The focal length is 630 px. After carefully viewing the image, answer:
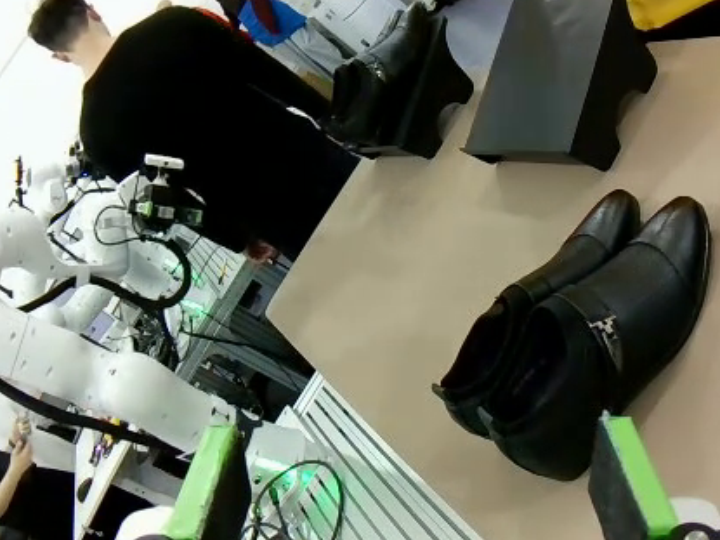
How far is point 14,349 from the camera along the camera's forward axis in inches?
34.09

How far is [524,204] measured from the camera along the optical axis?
75.2cm

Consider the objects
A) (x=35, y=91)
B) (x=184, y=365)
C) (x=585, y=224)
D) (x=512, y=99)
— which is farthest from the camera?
(x=35, y=91)

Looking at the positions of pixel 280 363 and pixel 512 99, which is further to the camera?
pixel 280 363

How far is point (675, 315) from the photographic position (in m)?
0.458

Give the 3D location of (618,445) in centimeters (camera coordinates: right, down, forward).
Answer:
(5.4, 3.7, 12.1)

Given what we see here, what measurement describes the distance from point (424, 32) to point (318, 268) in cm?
46.5

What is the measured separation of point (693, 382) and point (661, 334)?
47 millimetres

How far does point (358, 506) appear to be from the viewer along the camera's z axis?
0.918 meters

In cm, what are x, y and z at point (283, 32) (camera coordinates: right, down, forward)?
(-57.1, -172.6, 434.8)

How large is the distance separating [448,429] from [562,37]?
47.1 centimetres

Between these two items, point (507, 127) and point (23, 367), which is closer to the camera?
point (507, 127)

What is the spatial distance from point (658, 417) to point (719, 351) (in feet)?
0.235

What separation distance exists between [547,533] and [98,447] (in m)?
2.099

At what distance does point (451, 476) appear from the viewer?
0.603 metres

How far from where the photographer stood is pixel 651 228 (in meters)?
0.504

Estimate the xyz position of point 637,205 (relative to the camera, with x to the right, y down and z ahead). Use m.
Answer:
(0.266, -0.062, 0.564)

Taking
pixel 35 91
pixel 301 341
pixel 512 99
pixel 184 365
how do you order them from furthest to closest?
pixel 35 91 > pixel 184 365 > pixel 301 341 > pixel 512 99

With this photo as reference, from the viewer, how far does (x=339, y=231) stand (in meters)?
1.174

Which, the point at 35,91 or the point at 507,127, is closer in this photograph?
the point at 507,127

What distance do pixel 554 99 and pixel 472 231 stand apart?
21.3cm

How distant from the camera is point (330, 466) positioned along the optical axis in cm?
101.6

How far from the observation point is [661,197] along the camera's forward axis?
56.9cm
